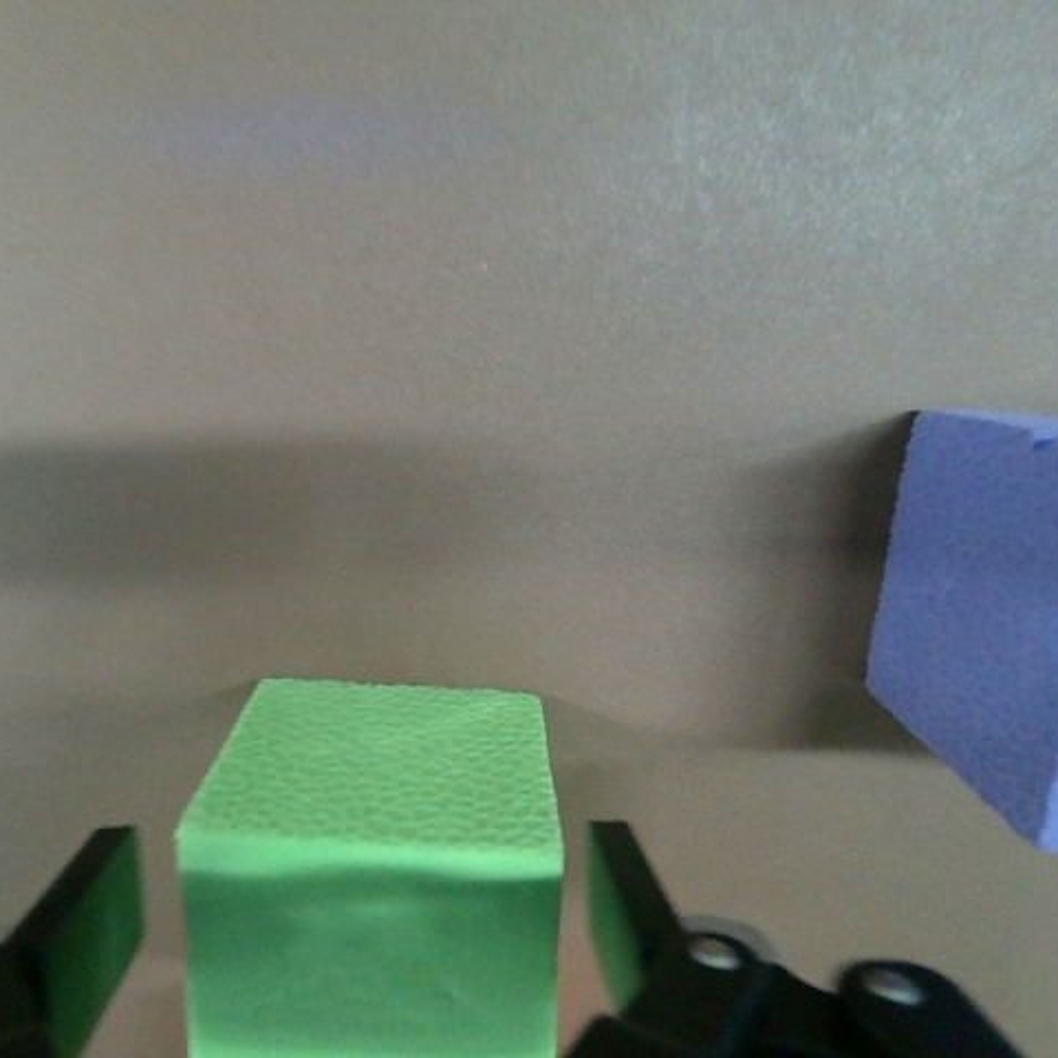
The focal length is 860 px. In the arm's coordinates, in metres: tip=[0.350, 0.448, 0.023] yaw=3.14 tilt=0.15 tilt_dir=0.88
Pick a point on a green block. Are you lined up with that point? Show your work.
Green block: at (369, 847)
Going straight down, the gripper lands at: (365, 843)
Error right in the picture ≈ 0.006 m
Error up in the picture ≈ 0.021 m
Picture right, in the arm's axes = (cos(yaw), sin(yaw)) = (cos(3.14), sin(3.14)) = (-1.000, 0.002)
Picture up, in the arm's axes = (-sin(yaw), cos(yaw)) = (-0.002, -1.000)
Move = error right * picture right + error up * picture up = 0.006 * (-1.000, 0.002) + 0.021 * (-0.002, -1.000) = (-0.006, -0.021) m
Goal = tip + move = (0.350, 0.448) + (-0.006, -0.021) = (0.344, 0.427) m
Length of the move = sqrt((-0.006)^2 + (-0.021)^2) = 0.022 m
Lined up (within 0.02 m)? 0.022 >= 0.02, so no
